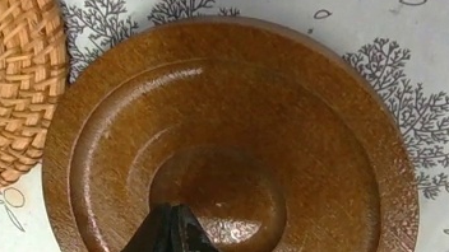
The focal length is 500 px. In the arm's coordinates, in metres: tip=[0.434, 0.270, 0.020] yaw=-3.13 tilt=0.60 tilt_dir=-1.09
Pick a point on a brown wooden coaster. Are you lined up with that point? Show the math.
Brown wooden coaster: at (234, 119)
Going straight down, the gripper lands at: (182, 198)
Gap right in the image ≈ 0.017 m
Gap up in the image ≈ 0.030 m
Image right, in the arm's axes = (cos(yaw), sin(yaw)) = (cos(-3.13), sin(-3.13)) = (-1.000, -0.012)
Image up, in the arm's axes = (-sin(yaw), cos(yaw)) = (0.012, -1.000)
Move = gap right * image right + gap up * image up = 0.017 * (-1.000, -0.012) + 0.030 * (0.012, -1.000) = (-0.017, -0.030) m
Target = tip + move = (0.434, 0.270) + (-0.017, -0.030) = (0.417, 0.240) m
Distance to move = sqrt((-0.017)^2 + (-0.030)^2) = 0.034 m
Lined up (within 0.02 m)? 0.034 >= 0.02, so no
